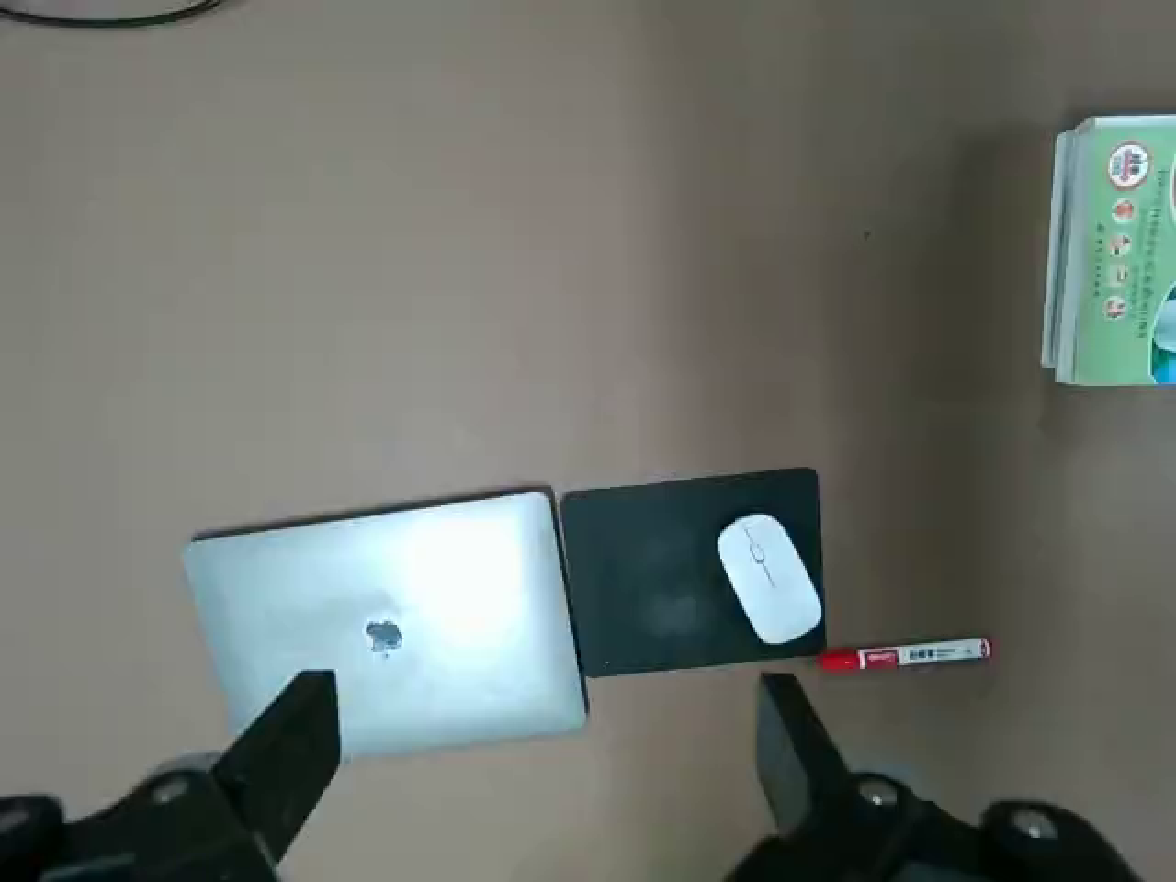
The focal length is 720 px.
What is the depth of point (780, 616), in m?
0.570
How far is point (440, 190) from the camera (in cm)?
53.2
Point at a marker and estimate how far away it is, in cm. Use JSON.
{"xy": [978, 647], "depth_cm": 59.1}
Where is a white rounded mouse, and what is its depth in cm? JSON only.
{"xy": [774, 587], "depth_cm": 56.3}
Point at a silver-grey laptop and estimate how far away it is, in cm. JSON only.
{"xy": [430, 607], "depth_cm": 58.3}
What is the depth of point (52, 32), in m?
0.512
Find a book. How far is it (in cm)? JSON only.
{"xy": [1108, 329], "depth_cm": 50.9}
